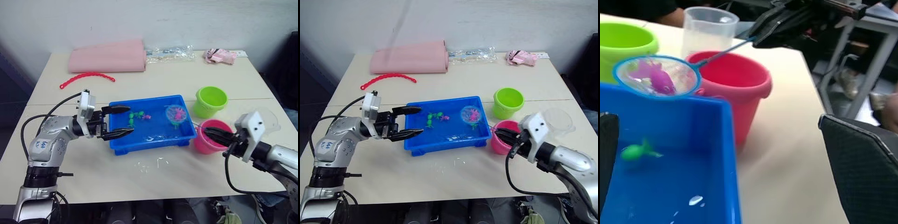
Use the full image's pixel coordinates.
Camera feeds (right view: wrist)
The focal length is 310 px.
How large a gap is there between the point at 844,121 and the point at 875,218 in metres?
0.027

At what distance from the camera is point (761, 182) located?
354mm

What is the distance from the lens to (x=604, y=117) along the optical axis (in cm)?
8.3

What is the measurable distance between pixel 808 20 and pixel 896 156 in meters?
0.272

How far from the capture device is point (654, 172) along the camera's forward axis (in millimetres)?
310

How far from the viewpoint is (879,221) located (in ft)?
0.247

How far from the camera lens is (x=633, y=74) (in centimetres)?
28.6

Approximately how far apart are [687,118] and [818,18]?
0.173 metres

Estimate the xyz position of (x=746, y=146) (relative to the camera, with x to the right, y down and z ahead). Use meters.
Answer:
(-0.005, 0.045, 0.404)

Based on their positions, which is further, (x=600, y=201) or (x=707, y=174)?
(x=707, y=174)

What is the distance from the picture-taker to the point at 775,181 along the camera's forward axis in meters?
0.363

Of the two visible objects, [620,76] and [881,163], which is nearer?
[881,163]

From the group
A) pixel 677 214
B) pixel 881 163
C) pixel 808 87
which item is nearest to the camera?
pixel 881 163

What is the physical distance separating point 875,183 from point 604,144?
69 mm

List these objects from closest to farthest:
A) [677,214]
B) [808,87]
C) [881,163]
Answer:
[881,163]
[677,214]
[808,87]

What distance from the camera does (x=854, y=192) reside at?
0.085m

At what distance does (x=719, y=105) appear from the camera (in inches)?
12.35

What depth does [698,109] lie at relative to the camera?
319 millimetres

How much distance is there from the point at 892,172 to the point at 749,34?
27.7 centimetres

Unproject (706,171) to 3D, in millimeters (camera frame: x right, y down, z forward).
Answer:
(-46, 63, 323)

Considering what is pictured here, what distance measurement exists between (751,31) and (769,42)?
0.025 metres

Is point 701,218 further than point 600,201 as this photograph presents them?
Yes

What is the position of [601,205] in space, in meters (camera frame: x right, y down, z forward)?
(-0.040, 0.025, 0.079)
